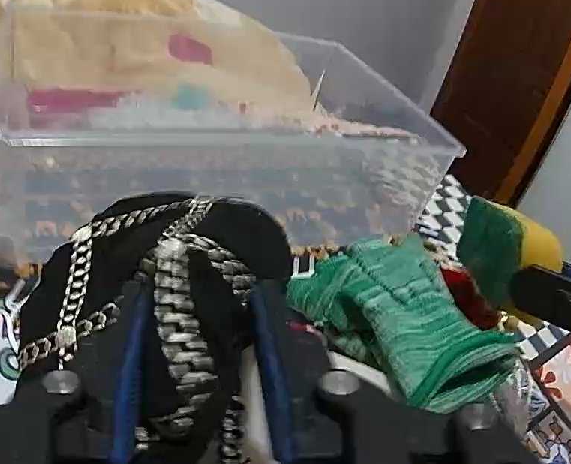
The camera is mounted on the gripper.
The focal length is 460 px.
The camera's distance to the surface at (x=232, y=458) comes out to 116 mm.
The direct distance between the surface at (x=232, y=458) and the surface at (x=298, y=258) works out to 148 mm.
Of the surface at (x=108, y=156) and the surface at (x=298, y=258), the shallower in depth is the surface at (x=108, y=156).
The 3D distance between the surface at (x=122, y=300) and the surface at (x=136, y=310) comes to 6 mm.
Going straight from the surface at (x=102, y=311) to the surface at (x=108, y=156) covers 73 mm.
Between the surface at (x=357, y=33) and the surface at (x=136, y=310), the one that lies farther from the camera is the surface at (x=357, y=33).
